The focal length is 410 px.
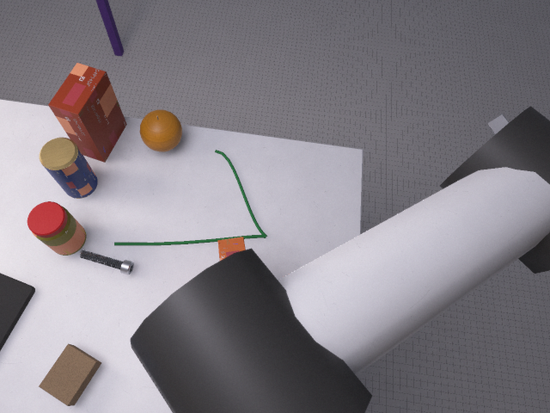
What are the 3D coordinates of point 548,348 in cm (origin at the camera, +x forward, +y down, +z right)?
(160.8, 53.1, 101.5)

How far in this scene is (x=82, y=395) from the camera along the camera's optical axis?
0.630 metres

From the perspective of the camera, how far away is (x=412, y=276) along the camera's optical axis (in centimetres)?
28.3

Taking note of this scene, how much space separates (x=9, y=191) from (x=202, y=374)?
0.733 m

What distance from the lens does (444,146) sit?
76.53 inches

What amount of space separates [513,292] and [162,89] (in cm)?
175.4

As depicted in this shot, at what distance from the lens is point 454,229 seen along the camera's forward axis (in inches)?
12.25

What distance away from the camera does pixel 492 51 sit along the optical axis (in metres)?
2.224

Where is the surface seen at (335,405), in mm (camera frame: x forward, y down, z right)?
(220, 106, 32)

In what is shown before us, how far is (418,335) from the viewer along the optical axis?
5.169 ft

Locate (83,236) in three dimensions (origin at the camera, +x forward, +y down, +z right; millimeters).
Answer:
(717, 54, -352)

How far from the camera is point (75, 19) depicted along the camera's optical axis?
6.758ft

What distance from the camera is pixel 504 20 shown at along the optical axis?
2.329 metres

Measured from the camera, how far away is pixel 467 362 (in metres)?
1.554

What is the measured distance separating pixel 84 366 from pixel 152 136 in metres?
0.421

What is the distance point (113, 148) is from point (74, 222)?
0.675 ft
